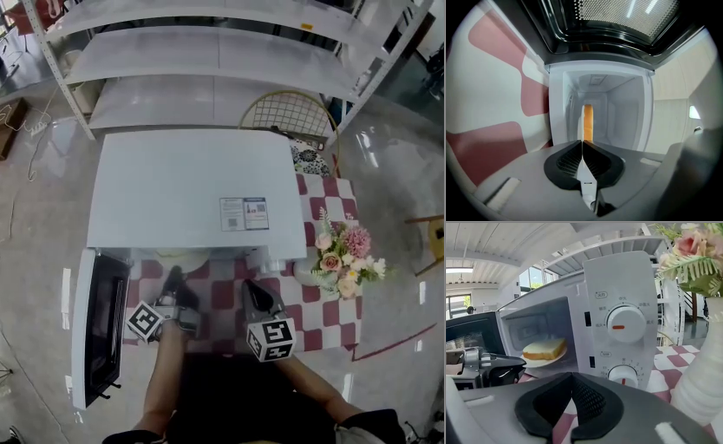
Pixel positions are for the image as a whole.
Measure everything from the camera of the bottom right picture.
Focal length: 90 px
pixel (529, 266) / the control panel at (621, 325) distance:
315 centimetres
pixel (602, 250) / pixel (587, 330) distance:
150 centimetres
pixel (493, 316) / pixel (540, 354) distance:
22 centimetres
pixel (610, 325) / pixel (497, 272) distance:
400 centimetres
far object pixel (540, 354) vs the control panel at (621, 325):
pixel (540, 354)
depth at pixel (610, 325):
9 centimetres
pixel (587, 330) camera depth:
14 centimetres
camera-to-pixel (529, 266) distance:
193 centimetres
